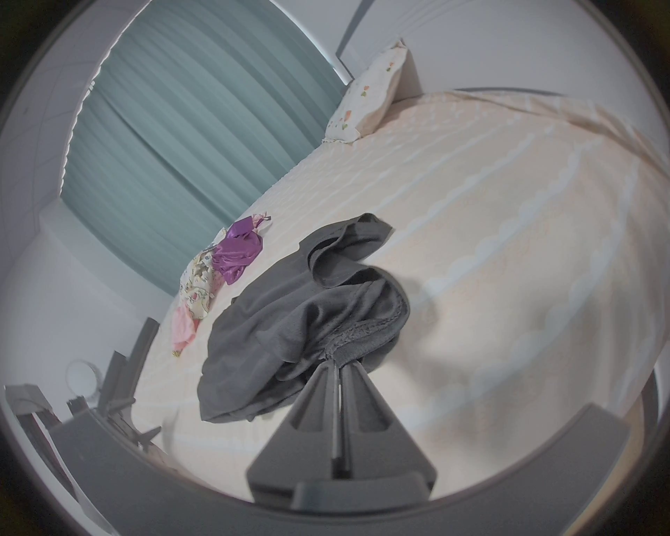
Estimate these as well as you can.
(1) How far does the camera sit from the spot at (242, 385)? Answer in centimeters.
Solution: 13.7 centimeters or so.
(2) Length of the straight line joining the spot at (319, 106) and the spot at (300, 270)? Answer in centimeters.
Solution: About 157.2 centimeters.
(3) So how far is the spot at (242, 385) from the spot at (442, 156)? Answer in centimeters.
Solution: Best guess: 38.5 centimeters.
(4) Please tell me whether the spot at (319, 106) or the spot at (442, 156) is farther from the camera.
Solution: Looks like the spot at (319, 106).
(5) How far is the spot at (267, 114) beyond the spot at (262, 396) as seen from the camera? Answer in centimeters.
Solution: I'd say 96.2 centimeters.
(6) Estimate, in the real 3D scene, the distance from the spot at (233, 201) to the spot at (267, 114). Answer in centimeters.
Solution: That's roughly 82.2 centimeters.
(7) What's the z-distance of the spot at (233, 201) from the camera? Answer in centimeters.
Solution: Roughly 150.6 centimeters.
